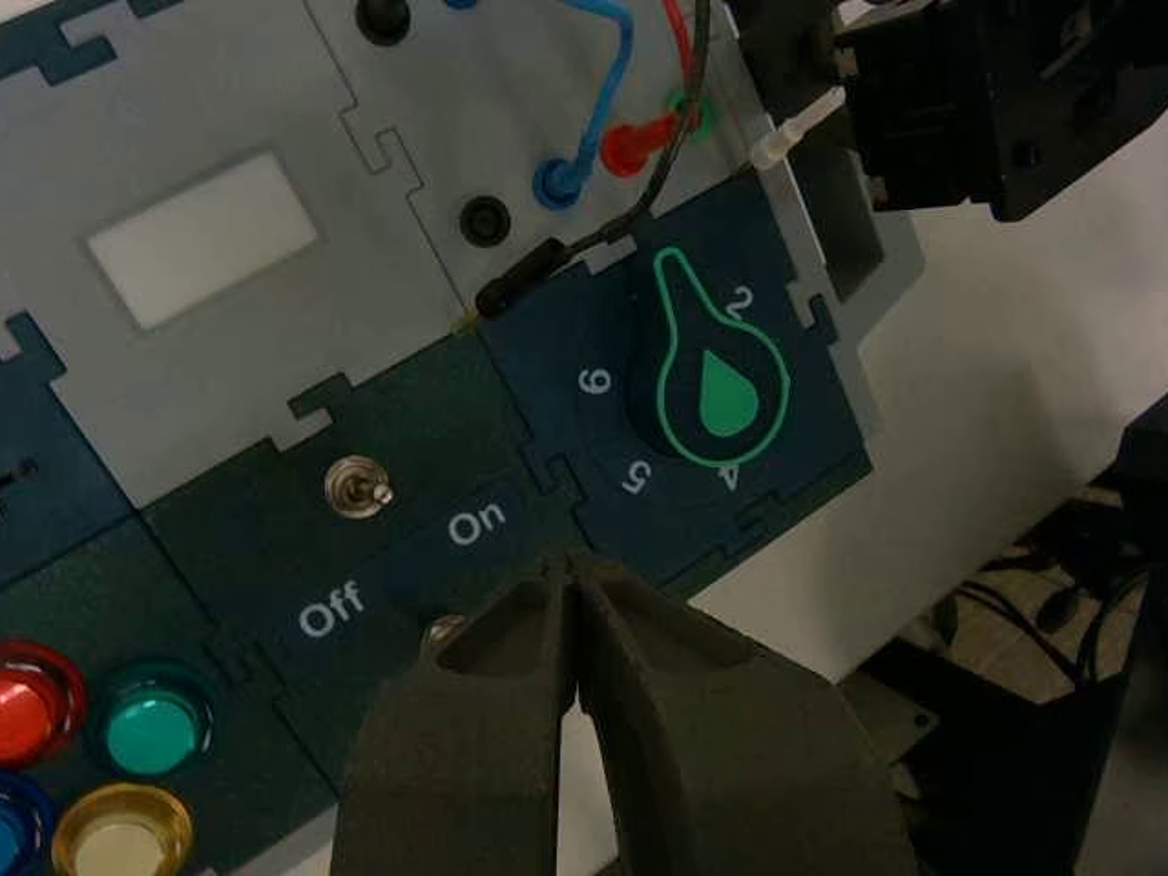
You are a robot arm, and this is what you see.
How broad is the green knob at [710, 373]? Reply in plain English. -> The green knob at [710, 373] is roughly 2.0 in across.
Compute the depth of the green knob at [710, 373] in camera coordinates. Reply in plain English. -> Along the camera's viewing axis, the green knob at [710, 373] is 8.6 in out.
